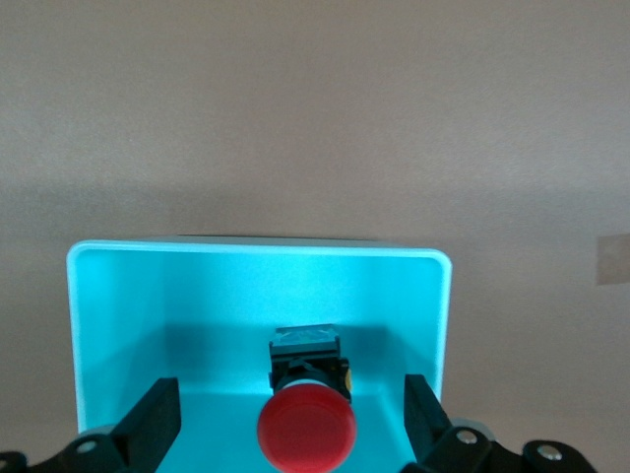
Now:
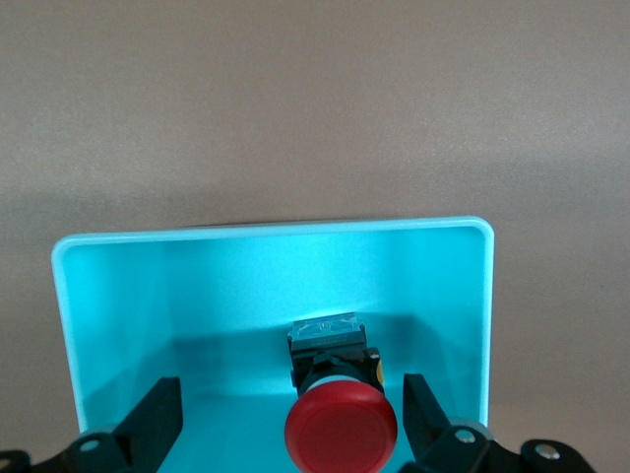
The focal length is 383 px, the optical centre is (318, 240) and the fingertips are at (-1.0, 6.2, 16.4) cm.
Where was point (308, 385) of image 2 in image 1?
[282, 386]
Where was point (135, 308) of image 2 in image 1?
[134, 307]
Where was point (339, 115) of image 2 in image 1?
[330, 145]
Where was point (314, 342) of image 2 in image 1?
[292, 348]
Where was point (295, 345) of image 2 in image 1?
[275, 350]
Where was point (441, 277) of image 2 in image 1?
[409, 298]
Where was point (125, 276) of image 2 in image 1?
[128, 278]
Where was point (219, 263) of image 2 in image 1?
[214, 270]
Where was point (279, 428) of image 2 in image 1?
[253, 424]
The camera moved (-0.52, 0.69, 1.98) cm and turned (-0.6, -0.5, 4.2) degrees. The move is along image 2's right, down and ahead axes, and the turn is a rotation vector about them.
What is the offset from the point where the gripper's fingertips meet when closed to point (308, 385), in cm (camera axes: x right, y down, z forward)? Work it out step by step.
Same point in image 1: (282, 386)
Lens distortion: small
Corrected for the turn = (282, 386) rotated by (0.6, 0.5, -4.2) degrees = (296, 383)
Shift in x = 296 − 308 = -12 px
Pixels from centre = 296 − 318 = -22 px
Depth = (focal length × move right − pixels from centre × move ahead) / shift = (383 × (-0.52) − (-22) × 1.98) / (-12) = (-199.16 − (-43.56)) / (-12) = -155.6 / (-12) = 13.0 cm
Right of the camera = (x − centre x) × depth / focal length = (308 − 318) × 13.0 / 383 = -0.3 cm
Down from the camera = (y − centre y) × depth / focal length = (385 − 240) × 13.0 / 383 = 4.9 cm
From the fingertips = (right, down, depth) − fingertips = (-0.3, 4.9, 13.0) − (-1.0, 6.2, 16.4) = (0.7, -1.3, -3.4) cm
Between the fingers? maybe
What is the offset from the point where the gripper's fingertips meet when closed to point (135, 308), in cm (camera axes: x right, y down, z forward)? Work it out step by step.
Same point in image 1: (134, 307)
Lens distortion: small
Corrected for the turn = (134, 307) rotated by (0.6, 0.5, -4.2) degrees = (144, 316)
Shift in x = 144 − 135 = 9 px, too small to triangulate
Estimated depth ≈ 16.3 cm
Right of the camera = (x − centre x) × depth / focal length = (135 − 318) × 16.3 / 383 = -7.8 cm
Down from the camera = (y − centre y) × depth / focal length = (308 − 240) × 16.3 / 383 = 2.9 cm
From the fingertips = (right, down, depth) − fingertips = (-7.8, 2.9, 16.3) − (-1.0, 6.2, 16.4) = (-6.8, -3.3, -0.1) cm
Between the fingers? no
